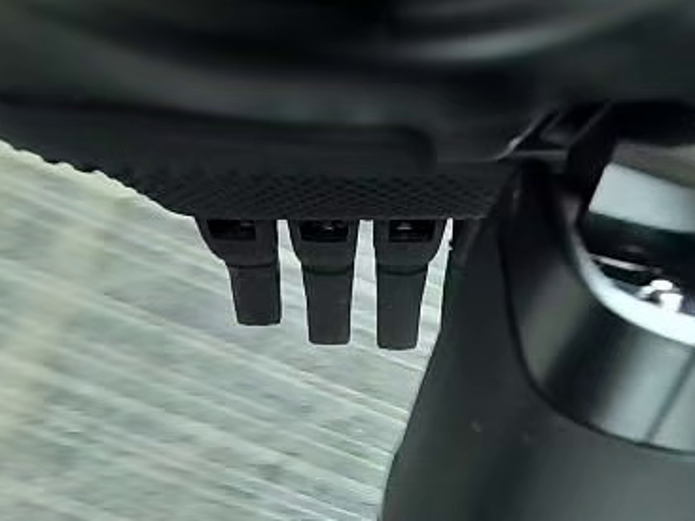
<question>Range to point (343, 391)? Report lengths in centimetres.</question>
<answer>57.2 cm</answer>
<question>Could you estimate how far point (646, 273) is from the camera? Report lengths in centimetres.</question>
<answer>6.6 cm</answer>
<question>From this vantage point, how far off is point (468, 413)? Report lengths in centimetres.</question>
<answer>7.3 cm</answer>
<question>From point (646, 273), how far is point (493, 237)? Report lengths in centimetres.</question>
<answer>1.8 cm</answer>
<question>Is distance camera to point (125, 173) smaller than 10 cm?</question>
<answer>yes</answer>
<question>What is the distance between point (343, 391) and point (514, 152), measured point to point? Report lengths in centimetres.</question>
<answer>52.7 cm</answer>
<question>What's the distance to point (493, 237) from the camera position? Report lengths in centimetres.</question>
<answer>7.1 cm</answer>
